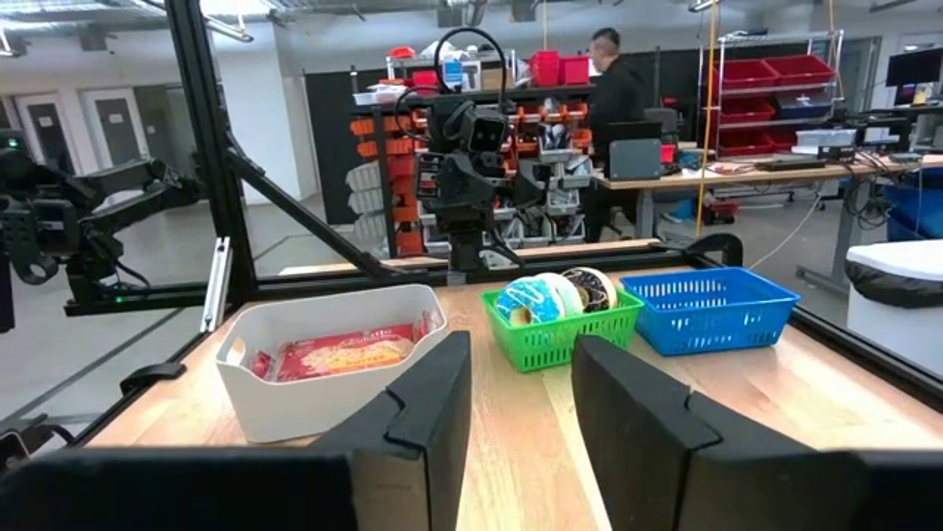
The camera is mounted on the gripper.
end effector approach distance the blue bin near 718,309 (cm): 33.2
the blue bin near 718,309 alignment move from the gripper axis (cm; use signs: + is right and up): (23.1, -14.7)
